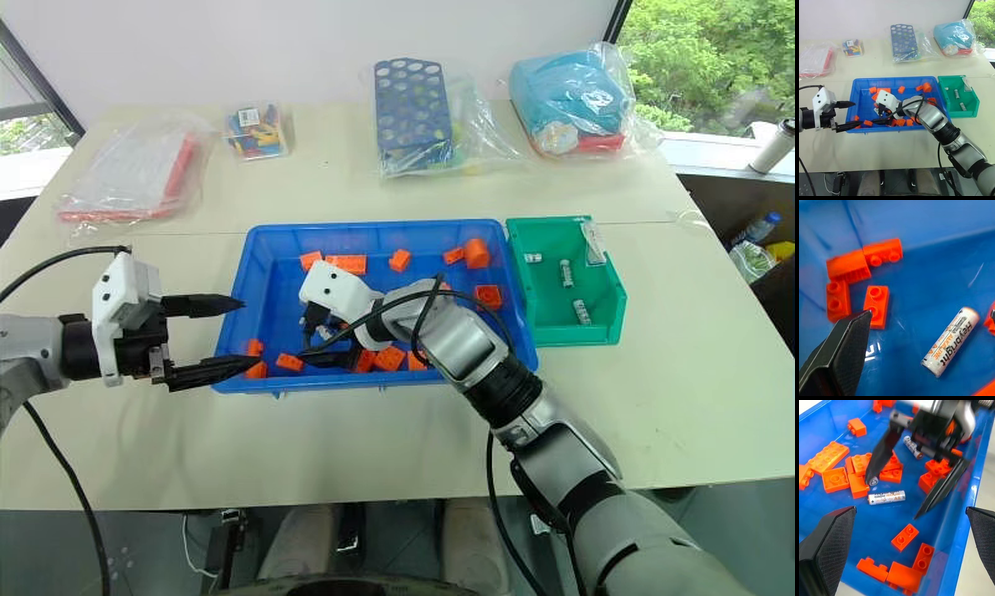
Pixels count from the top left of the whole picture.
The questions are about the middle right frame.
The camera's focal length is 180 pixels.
Q1. Looking at this picture, how long is the battery near (950,341)? Give it in centimeters.
A1. About 5.2 centimetres

Q2. How wide does the hand have to open to take the battery near (950,341)? Give it in centimeters.
A2. About 1.5 centimetres

Q3. Camera distance of the orange bricks near (877,305)? Give it in centimeters.
A3. About 13.4 centimetres

Q4. what is distance of the battery near (950,341) to the camera
Give it in centimeters.
A4. About 11.8 centimetres

